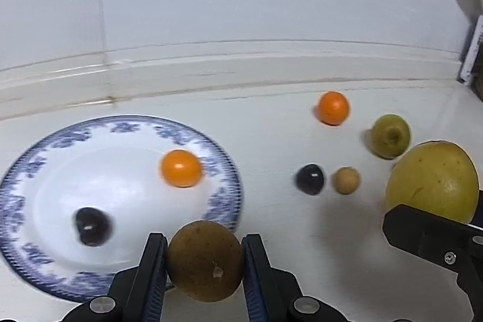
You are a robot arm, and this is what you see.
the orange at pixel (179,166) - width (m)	0.04
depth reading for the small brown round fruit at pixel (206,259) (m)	0.10
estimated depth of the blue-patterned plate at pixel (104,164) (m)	0.31
